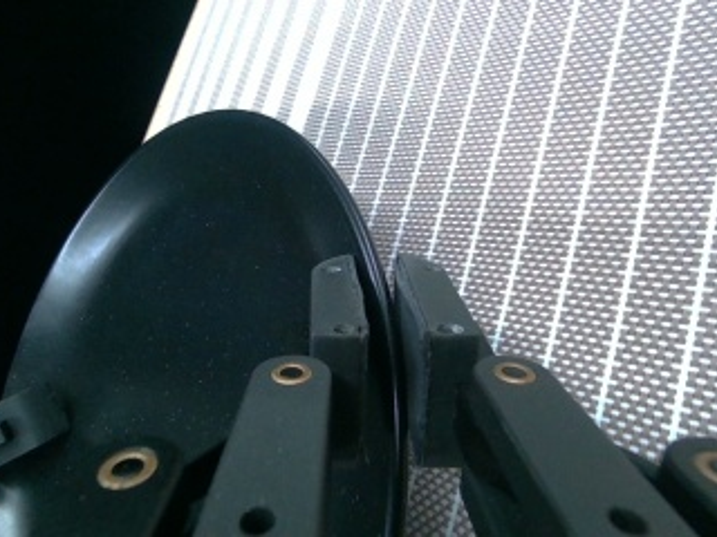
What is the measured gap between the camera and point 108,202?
0.697 feet

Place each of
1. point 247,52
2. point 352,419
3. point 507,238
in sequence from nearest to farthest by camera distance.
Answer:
point 352,419 → point 507,238 → point 247,52

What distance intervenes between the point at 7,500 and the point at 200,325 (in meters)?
0.108

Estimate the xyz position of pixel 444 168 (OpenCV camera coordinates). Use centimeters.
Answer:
(2.5, -3.0, 14.6)

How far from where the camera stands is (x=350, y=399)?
77 mm

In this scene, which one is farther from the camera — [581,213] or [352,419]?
[581,213]

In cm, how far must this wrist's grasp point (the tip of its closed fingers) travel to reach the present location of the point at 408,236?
4.0

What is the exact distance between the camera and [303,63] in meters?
0.213

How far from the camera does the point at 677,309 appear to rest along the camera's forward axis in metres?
0.099

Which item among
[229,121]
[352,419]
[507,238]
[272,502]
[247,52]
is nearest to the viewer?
[272,502]

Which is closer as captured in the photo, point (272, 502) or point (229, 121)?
point (272, 502)

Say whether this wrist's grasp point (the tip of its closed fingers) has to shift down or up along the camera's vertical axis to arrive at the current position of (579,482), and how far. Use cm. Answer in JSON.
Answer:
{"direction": "down", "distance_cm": 1.6}

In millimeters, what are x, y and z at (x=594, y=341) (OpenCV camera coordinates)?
(51, 16, 107)

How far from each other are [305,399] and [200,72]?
0.884ft

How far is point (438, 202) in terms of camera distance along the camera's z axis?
0.144 m

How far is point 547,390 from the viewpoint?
0.067 meters

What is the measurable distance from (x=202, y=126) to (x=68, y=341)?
0.377ft

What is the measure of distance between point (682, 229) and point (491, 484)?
0.231ft

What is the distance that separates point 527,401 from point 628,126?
8.3cm

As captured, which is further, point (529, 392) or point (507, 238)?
point (507, 238)

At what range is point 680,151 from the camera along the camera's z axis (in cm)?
10.8

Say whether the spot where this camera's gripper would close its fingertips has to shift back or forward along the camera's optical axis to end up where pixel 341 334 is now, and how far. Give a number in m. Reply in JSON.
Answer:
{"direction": "back", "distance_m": 0.037}

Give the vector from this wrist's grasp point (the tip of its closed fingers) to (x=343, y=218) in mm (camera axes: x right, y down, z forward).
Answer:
(-7, -19, 8)

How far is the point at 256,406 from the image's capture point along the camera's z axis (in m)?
0.062

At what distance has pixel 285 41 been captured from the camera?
22.9cm

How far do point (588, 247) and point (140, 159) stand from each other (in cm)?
17.5

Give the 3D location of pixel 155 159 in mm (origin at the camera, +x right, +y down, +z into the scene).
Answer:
(-85, -45, 199)
